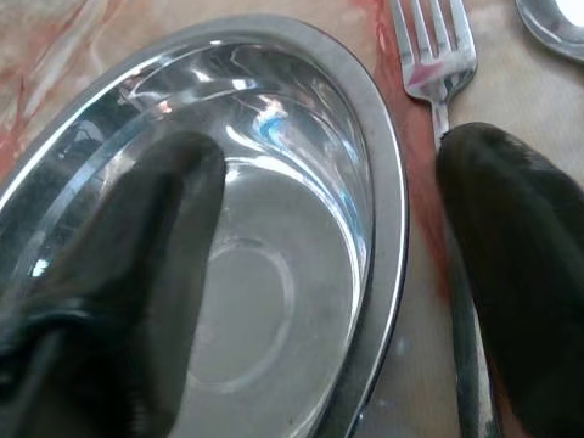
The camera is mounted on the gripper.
Answer this for the image: the point at column 483, row 369 closer to the camera than the point at column 284, row 415?
Answer:
Yes.
Distance from camera to the point at column 153, row 205: does it exceed 3 cm?
Answer:
Yes.
What depth would a depth sensor at the camera report for the point at column 151, row 230?
Answer:
Approximately 6.5 cm.
Who's closer to the camera, the point at column 391, row 264 or the point at column 231, row 354?
Answer:
The point at column 391, row 264.
In this photo, does the point at column 256, row 357 lie less than 30 cm from the point the shot was taken from?
Answer:
Yes.
Estimate how far the point at column 284, row 415 lies from the point at column 153, row 205 in the physical scene.
Answer:
Approximately 7.6 cm.
